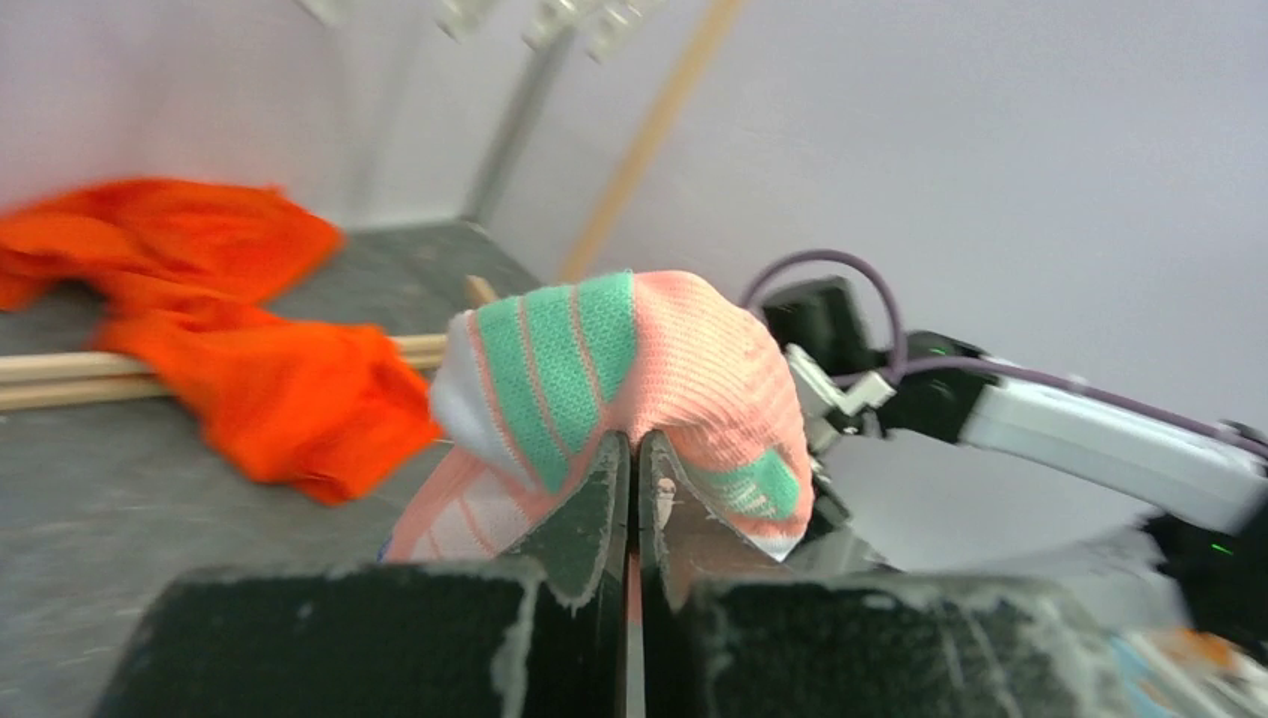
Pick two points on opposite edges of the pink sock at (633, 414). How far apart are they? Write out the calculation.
Real size ≈ 9.4 cm
Edges: (436, 416), (801, 414)
Apparent size = √((801 - 436)² + (416 - 414)²) = 365 px
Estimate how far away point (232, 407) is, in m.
0.503
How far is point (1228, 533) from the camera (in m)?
0.427
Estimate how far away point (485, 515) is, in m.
0.166
